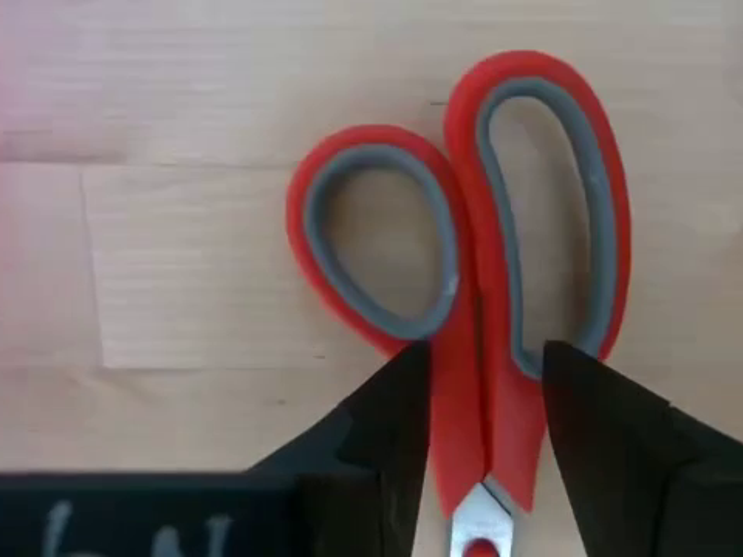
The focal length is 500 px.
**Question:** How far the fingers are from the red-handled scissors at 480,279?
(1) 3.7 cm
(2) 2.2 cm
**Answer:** (2) 2.2 cm

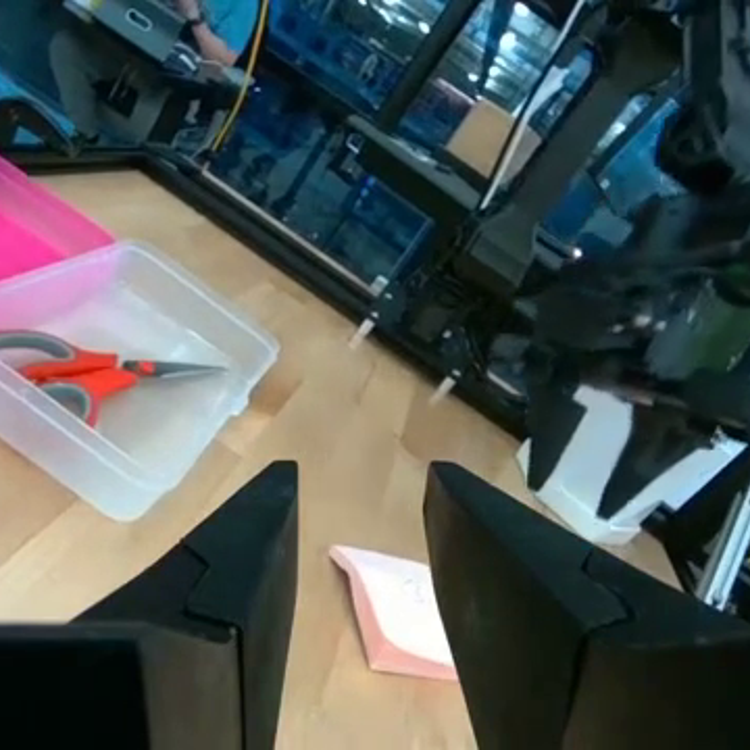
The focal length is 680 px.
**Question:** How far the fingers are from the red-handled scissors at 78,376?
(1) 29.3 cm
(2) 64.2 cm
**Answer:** (1) 29.3 cm

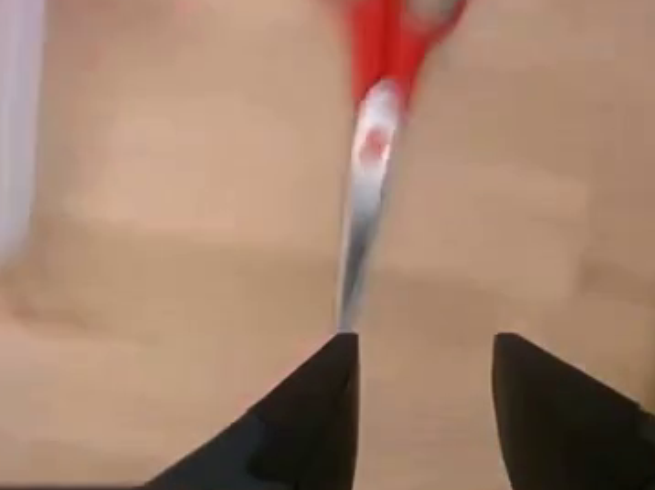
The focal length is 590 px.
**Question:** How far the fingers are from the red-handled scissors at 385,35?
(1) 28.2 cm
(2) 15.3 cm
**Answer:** (2) 15.3 cm

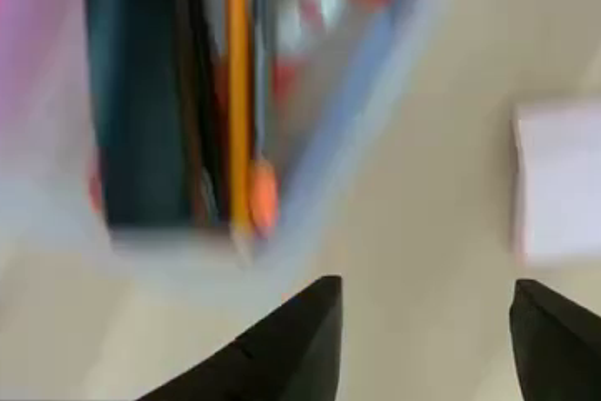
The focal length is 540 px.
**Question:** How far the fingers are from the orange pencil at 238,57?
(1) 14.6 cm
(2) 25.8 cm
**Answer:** (1) 14.6 cm

